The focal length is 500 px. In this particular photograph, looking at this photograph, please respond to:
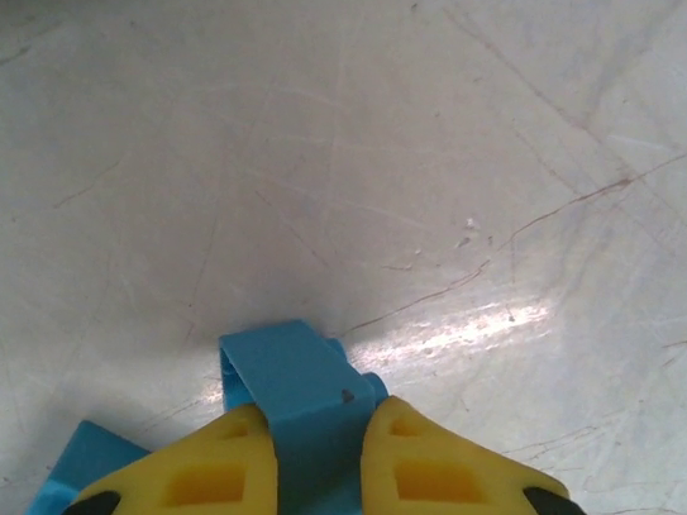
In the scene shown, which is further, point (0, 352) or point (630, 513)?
point (630, 513)

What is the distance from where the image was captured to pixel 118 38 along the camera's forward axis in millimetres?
89

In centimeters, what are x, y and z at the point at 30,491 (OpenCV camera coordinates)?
(-7.6, 5.7, 11.6)

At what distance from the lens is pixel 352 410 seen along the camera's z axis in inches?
3.36

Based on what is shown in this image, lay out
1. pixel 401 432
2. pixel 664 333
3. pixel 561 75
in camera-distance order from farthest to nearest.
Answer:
pixel 664 333, pixel 561 75, pixel 401 432

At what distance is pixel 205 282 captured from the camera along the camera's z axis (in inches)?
4.15

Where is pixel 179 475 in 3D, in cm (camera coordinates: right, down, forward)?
(-2.2, 2.9, 6.6)

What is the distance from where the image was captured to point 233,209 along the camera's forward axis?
0.101 meters

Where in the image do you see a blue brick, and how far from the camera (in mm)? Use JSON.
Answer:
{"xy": [296, 380], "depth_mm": 91}

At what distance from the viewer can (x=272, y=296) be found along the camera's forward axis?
0.355ft

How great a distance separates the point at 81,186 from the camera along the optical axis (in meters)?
0.096

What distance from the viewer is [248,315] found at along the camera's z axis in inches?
4.29

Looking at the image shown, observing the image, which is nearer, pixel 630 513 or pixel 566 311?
pixel 566 311

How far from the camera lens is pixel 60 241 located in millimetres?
99

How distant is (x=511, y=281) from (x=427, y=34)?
0.056 m

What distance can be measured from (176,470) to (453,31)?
90 mm

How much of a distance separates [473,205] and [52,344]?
97mm

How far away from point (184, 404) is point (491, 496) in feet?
0.248
